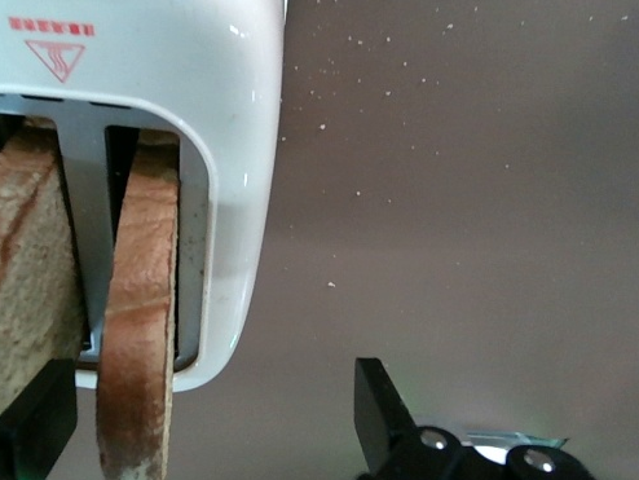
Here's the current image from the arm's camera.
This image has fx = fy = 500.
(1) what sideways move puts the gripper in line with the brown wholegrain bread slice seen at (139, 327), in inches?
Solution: left: 0.8 in
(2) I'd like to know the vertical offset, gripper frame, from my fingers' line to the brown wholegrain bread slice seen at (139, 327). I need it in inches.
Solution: up: 0.9 in
